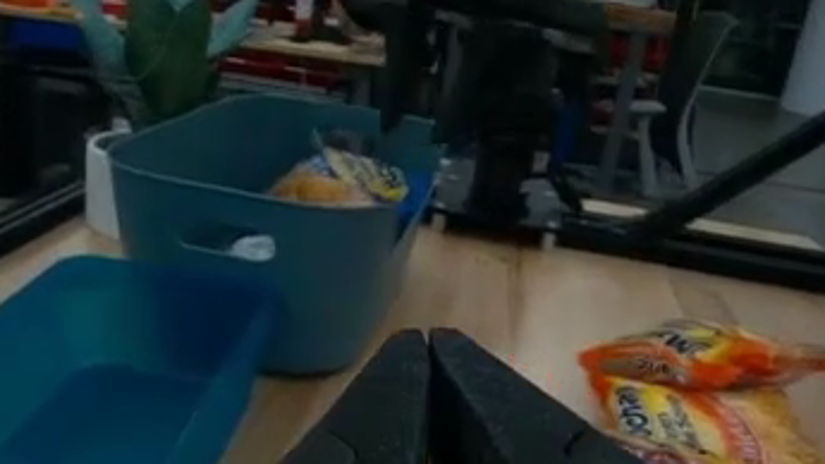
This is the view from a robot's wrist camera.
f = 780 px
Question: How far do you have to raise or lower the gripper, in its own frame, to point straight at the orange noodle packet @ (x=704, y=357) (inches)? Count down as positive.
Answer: 6.6

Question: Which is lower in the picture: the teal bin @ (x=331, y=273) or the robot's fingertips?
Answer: the robot's fingertips

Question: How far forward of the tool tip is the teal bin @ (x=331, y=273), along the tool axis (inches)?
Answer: 12.3

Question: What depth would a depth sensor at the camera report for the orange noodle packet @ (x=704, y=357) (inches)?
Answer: 17.9

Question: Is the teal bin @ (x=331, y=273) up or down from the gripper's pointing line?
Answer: down

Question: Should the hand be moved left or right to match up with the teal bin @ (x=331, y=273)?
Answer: left

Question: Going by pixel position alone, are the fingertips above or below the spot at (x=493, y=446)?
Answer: above

